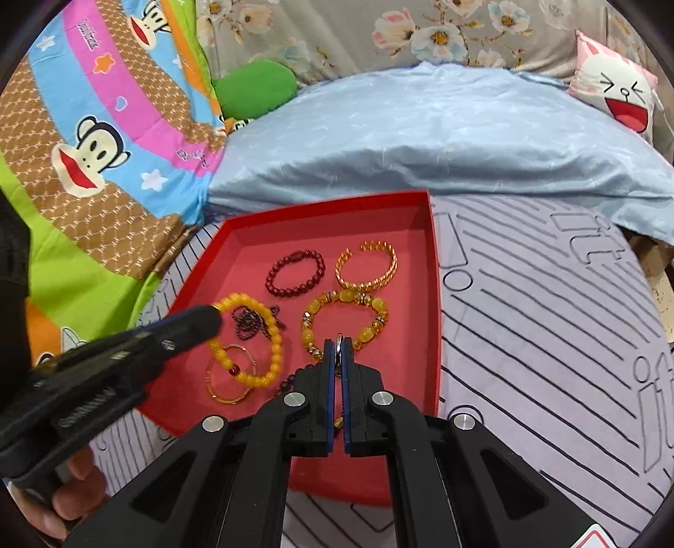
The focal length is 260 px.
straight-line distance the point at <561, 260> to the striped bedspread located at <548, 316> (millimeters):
71
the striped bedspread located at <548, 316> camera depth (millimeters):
158
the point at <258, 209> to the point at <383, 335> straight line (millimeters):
370
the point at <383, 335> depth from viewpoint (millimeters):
196
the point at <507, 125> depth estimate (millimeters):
318
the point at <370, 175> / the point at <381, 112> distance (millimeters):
215
